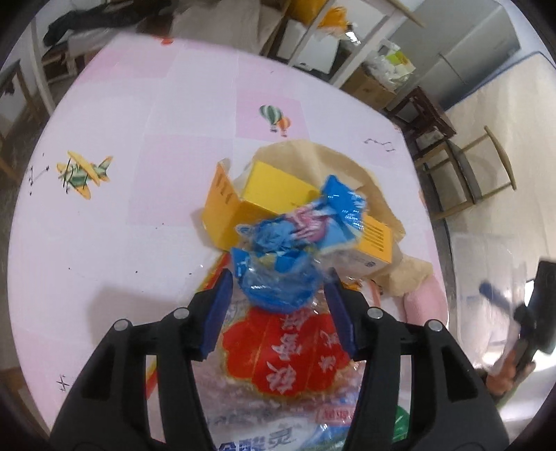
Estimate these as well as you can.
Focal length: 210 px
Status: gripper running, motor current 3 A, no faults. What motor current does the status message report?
The reported motor current is 3 A.
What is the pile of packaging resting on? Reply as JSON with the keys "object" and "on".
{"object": "pile of packaging", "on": "table"}
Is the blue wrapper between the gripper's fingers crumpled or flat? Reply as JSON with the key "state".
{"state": "crumpled"}
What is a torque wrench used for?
A torque wrench is used to tighten a bolt or nut to a set torque.
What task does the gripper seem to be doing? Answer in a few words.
Picking through discarded packaging
How much distance separates the camera from the spot at (275, 194) in cm?
approximately 12.0 cm
What's the distance to the spot at pixel (339, 120) from the camera position in cm?
approximately 29.8 cm
